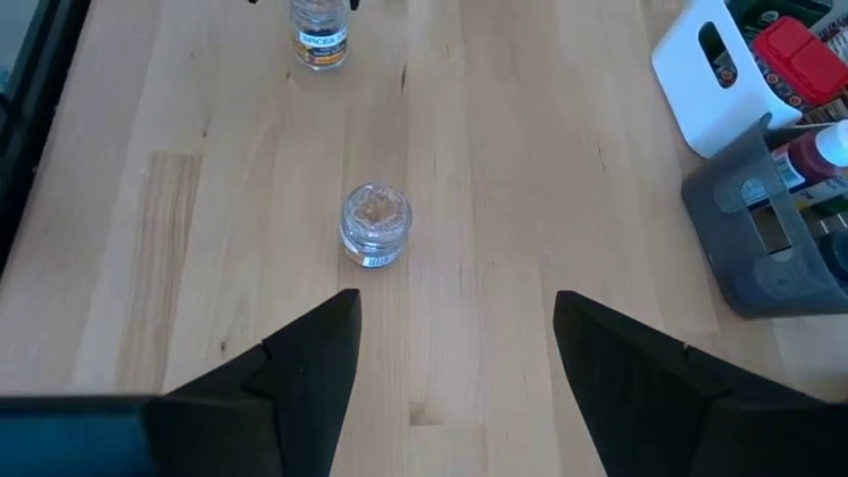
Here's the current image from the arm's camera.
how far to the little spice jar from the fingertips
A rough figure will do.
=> Around 0.13m.
